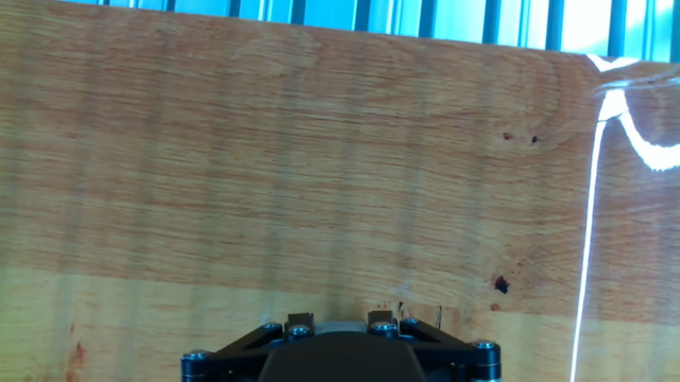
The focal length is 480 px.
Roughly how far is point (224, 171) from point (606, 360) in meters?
0.259

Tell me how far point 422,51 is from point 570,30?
0.310 feet

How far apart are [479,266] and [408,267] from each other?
0.043m

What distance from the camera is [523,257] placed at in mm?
294

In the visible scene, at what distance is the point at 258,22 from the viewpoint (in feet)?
0.969

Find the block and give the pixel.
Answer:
(335, 323)

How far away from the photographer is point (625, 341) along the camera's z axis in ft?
0.961

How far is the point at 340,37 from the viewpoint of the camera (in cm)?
29.6

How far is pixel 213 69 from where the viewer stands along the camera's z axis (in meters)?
0.294

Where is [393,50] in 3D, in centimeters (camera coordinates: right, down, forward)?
(3.1, -9.1, 29.7)

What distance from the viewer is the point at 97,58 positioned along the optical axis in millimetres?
292

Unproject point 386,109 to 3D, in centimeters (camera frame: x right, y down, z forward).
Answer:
(2.6, -5.4, 29.6)

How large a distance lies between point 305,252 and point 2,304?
182 mm

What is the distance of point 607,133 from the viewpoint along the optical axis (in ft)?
0.977

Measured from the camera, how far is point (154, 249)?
289 millimetres
